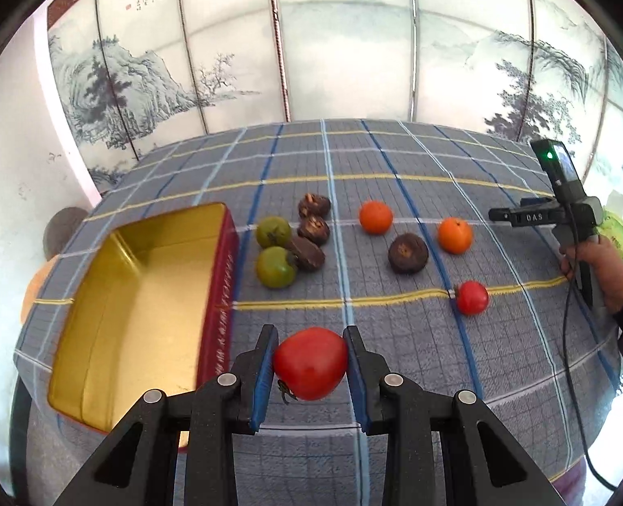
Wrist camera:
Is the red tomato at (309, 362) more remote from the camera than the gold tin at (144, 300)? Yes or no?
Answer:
no
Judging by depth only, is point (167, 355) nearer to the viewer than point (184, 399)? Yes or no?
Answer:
no
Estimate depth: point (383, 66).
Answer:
The depth is 713 mm.
